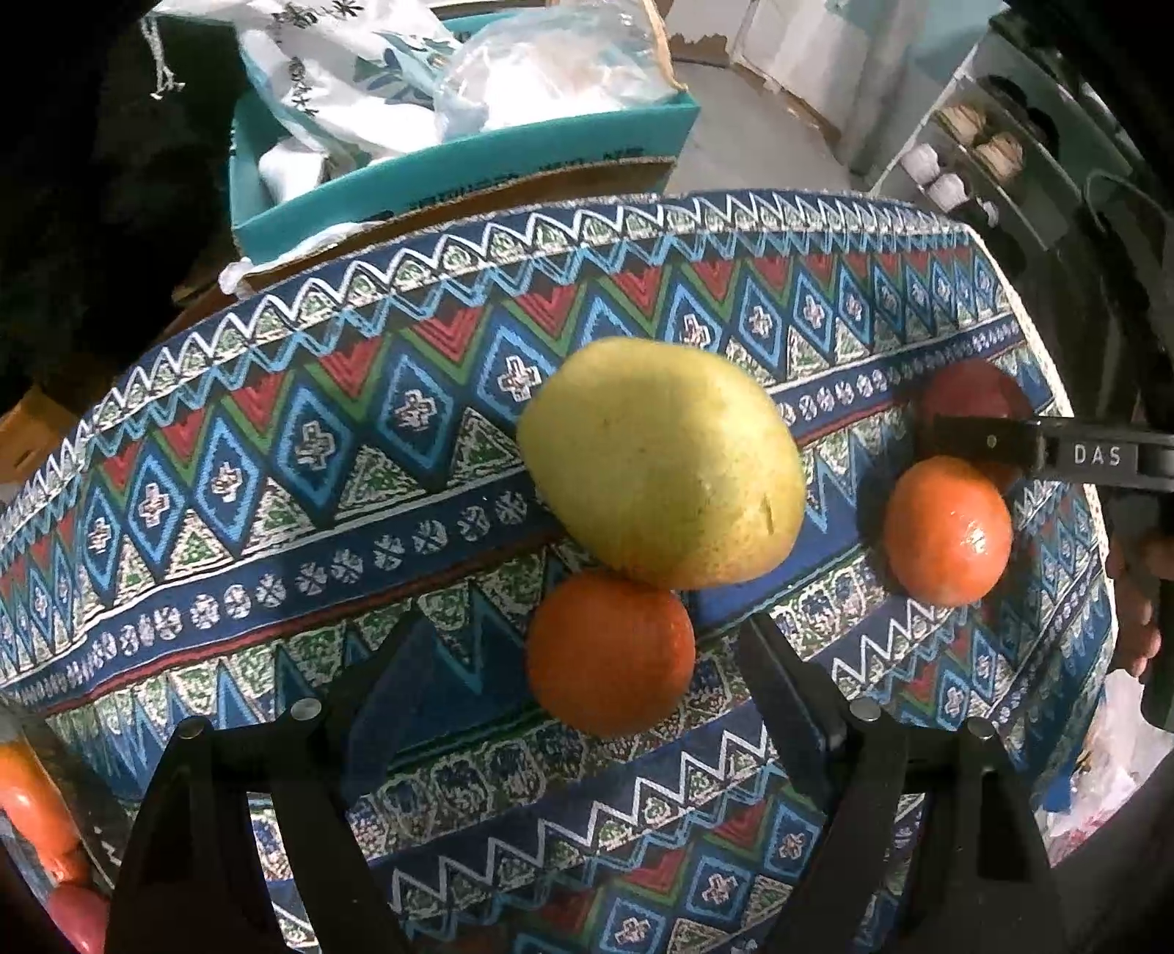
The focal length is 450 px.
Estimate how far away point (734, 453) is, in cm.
9.3
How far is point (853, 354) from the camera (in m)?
0.18
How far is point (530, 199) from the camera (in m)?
0.27
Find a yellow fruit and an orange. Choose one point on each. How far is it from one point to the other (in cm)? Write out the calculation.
Yellow fruit: at (658, 452), depth ~ 9.1 cm
Orange: at (609, 643), depth ~ 10.0 cm
Offset across the image ~ 4.4 cm
Depth offset = 10.0 - 9.1 = 0.9 cm
Total distance = sqrt(offset across the image**2 + depth offset**2) = sqrt(4.4**2 + 0.9**2) = 4.5 cm
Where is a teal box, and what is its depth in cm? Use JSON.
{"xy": [483, 160], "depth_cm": 21.9}
